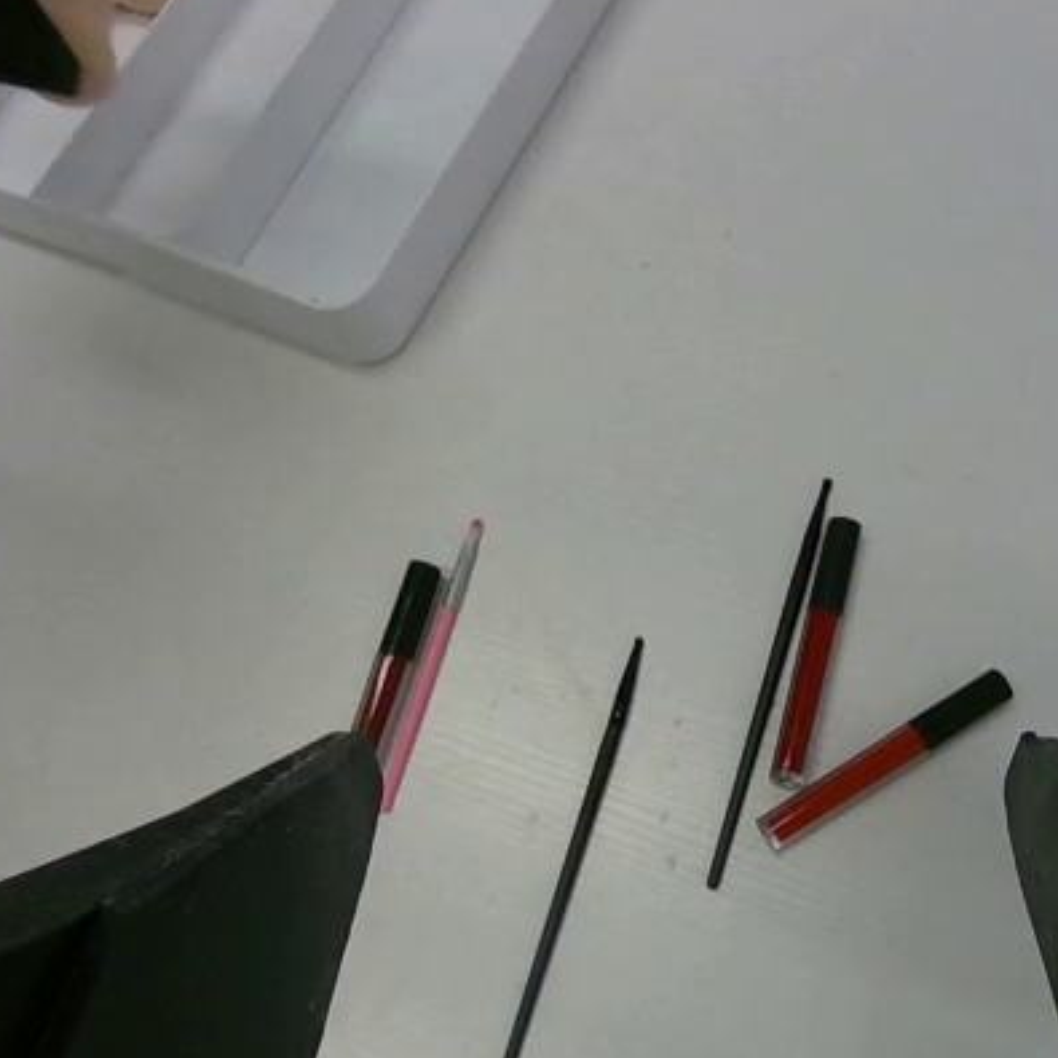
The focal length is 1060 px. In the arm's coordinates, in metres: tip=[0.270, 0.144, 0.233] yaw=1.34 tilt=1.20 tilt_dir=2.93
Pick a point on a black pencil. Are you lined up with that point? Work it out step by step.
Black pencil: at (630, 673)
Spot straight below the gripper: (732, 892)
Offset right in the image ≈ -0.037 m
Offset up in the image ≈ 0.080 m
Image right, in the arm's axes = (cos(yaw), sin(yaw)) = (cos(1.34), sin(1.34)) = (0.229, 0.973)
Image up, in the arm's axes = (-sin(yaw), cos(yaw)) = (-0.973, 0.229)
Move = offset right × image right + offset up × image up = -0.037 × (0.229, 0.973) + 0.080 × (-0.973, 0.229) = (-0.086, -0.018) m
Target = tip + move = (0.270, 0.144) + (-0.086, -0.018) = (0.184, 0.126) m
Distance to move = √((-0.086)² + (-0.018)²) = 0.088 m
Lined up (within 0.02 m)? 0.088 ≥ 0.02, so no
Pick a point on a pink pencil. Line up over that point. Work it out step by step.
Pink pencil: at (411, 705)
Spot straight below the gripper: (732, 892)
Offset right in the image ≈ -0.119 m
Offset up in the image ≈ 0.069 m
Image right, in the arm's axes = (cos(yaw), sin(yaw)) = (cos(1.34), sin(1.34)) = (0.229, 0.973)
Image up, in the arm's axes = (-sin(yaw), cos(yaw)) = (-0.973, 0.229)
Move = offset right × image right + offset up × image up = -0.119 × (0.229, 0.973) + 0.069 × (-0.973, 0.229) = (-0.094, -0.100) m
Target = tip + move = (0.270, 0.144) + (-0.094, -0.100) = (0.176, 0.044) m
Distance to move = √((-0.094)² + (-0.100)²) = 0.137 m
Lined up before the move (within 0.02 m)? 0.137 ≥ 0.02, so no
